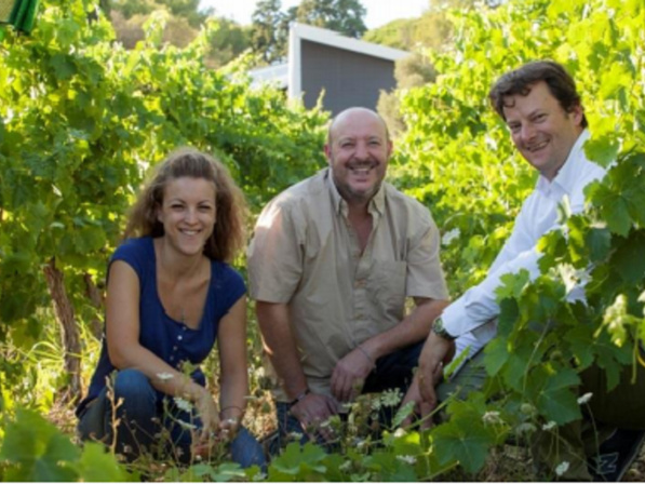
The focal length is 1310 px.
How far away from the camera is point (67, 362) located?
19.0 feet

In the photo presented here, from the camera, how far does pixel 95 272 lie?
567 cm

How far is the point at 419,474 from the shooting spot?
3.34 m

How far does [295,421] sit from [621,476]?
3.99ft

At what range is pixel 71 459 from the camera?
7.15ft

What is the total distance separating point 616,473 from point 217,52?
39846mm

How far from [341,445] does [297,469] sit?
1175mm

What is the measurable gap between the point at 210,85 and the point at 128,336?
5167 mm

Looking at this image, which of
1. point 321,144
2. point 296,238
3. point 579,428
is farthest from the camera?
point 321,144

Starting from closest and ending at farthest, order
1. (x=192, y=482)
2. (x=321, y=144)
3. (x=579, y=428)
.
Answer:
1. (x=192, y=482)
2. (x=579, y=428)
3. (x=321, y=144)

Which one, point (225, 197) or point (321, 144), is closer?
point (225, 197)

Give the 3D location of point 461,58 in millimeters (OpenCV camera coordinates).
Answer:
(840, -1103, 7865)

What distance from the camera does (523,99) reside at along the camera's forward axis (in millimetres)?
4045

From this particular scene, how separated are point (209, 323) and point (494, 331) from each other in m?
0.92

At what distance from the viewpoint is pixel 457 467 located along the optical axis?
416 centimetres

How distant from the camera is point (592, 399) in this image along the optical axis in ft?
12.6

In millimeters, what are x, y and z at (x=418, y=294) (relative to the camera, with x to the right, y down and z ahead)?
(355, 194, 4827)

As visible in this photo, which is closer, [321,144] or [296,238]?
[296,238]

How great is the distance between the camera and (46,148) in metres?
4.96

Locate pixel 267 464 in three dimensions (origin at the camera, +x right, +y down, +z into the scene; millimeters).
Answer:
(-179, 720, 4235)

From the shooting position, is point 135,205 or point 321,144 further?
point 321,144

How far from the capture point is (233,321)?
4.26 m

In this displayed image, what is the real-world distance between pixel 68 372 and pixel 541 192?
259 centimetres
